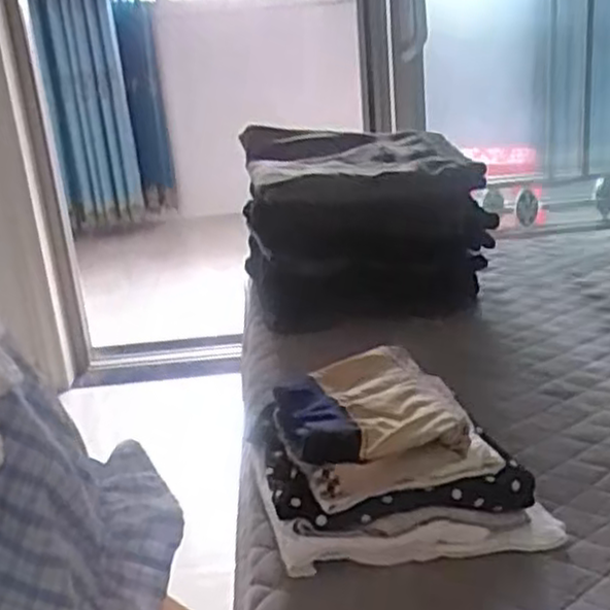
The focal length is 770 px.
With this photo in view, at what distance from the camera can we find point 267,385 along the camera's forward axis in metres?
1.00

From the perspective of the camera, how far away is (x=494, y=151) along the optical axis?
2.58m

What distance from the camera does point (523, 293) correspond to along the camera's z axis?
125.8 cm

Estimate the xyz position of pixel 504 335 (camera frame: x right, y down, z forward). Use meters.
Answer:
(0.288, 0.044, 1.115)

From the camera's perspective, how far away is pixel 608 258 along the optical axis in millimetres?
1421

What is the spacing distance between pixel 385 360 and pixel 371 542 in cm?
20.9

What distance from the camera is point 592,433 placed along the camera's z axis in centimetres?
86.3

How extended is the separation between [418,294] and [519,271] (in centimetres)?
25.5

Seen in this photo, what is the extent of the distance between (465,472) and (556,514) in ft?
0.39

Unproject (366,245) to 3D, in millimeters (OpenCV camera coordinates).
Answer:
(92, -88, 1151)

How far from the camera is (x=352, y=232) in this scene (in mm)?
1128

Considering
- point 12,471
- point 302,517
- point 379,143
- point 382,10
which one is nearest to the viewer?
point 12,471

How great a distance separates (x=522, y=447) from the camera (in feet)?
2.81

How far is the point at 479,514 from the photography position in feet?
2.32

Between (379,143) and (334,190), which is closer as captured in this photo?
(334,190)

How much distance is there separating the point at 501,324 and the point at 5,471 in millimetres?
1021

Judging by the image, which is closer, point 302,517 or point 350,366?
point 302,517

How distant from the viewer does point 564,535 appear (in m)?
0.72

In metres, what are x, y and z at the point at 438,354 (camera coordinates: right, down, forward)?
(0.183, 0.068, 1.059)

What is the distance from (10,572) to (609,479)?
72.6 centimetres

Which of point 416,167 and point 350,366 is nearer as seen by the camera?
point 350,366

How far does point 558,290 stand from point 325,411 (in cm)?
67.1

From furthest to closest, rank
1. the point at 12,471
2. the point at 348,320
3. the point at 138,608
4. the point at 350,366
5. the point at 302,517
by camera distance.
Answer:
the point at 348,320 → the point at 350,366 → the point at 302,517 → the point at 138,608 → the point at 12,471
